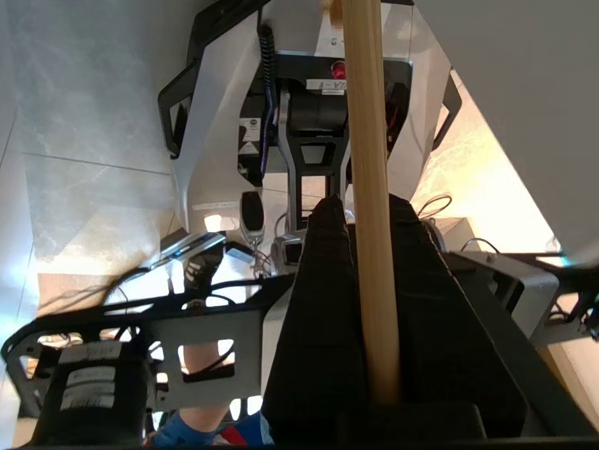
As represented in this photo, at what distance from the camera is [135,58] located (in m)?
0.86

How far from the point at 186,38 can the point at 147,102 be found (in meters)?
0.18

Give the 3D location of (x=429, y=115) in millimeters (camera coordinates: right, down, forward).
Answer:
(257, -217, 809)

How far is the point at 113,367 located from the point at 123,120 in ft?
2.43

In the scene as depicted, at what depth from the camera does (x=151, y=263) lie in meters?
1.44

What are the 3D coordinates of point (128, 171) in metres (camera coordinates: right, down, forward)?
(-0.443, -0.139, 1.104)

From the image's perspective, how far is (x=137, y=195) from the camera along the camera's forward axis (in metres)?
1.18

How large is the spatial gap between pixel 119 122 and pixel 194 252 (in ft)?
1.74

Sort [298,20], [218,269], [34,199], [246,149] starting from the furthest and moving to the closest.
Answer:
1. [218,269]
2. [34,199]
3. [246,149]
4. [298,20]

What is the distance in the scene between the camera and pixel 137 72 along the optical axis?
889 millimetres

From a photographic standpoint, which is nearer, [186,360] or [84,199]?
[186,360]

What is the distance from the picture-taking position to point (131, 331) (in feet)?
1.28

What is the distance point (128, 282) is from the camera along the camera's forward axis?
150.1cm

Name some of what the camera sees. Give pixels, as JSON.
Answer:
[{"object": "chopsticks", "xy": [368, 204]}]

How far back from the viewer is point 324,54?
657 millimetres

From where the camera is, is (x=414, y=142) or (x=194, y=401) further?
(x=414, y=142)

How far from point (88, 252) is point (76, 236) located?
0.302 ft

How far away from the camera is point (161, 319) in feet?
1.29
